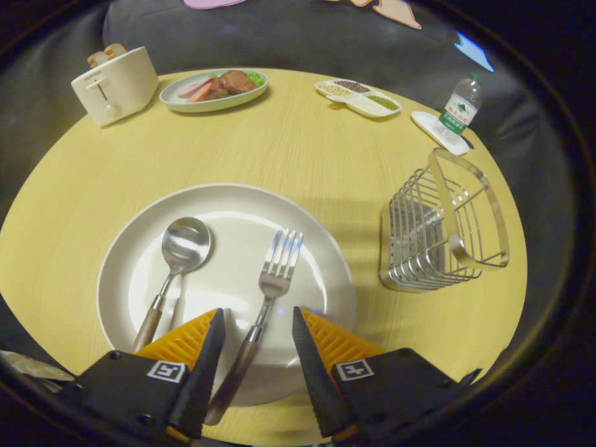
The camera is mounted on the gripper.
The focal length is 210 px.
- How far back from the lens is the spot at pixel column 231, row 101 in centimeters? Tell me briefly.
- About 26.6 cm.
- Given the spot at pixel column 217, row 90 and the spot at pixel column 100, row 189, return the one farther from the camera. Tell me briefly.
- the spot at pixel column 217, row 90
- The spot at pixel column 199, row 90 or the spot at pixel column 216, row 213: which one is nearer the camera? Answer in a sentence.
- The spot at pixel column 216, row 213 is closer.
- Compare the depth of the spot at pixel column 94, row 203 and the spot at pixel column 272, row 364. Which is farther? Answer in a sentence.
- The spot at pixel column 94, row 203 is further away.
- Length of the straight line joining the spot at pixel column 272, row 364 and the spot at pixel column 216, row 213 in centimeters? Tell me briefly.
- Best guess: 16.2 cm.
